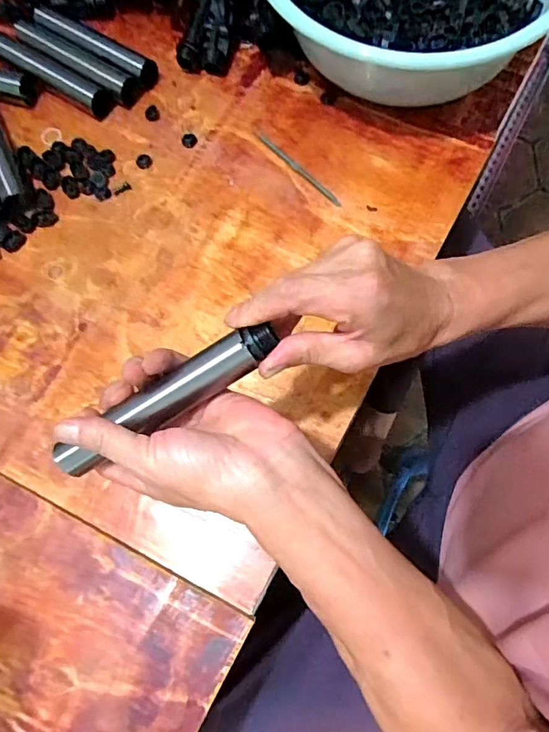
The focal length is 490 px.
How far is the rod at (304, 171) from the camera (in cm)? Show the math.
Edge pixels: (257, 135), (341, 205)
True size ≈ 10.6 cm
Size in pixels = √((341 − 257)² + (205 − 135)²) = 109 px
Distance from the camera = focal length × true size / size in pixels = 490 × 10.6 / 109 = 47.7 cm
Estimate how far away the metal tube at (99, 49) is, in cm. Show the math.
Edge pixels: (36, 8), (157, 81)
True size ≈ 14.5 cm
Size in pixels = √((157 − 36)² + (81 − 8)²) = 141 px
Distance from the camera = focal length × true size / size in pixels = 490 × 14.5 / 141 = 50.4 cm
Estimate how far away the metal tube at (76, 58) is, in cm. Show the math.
Edge pixels: (19, 22), (137, 97)
True size ≈ 14.1 cm
Size in pixels = √((137 − 19)² + (97 − 22)²) = 140 px
Distance from the camera = focal length × true size / size in pixels = 490 × 14.1 / 140 = 49.4 cm
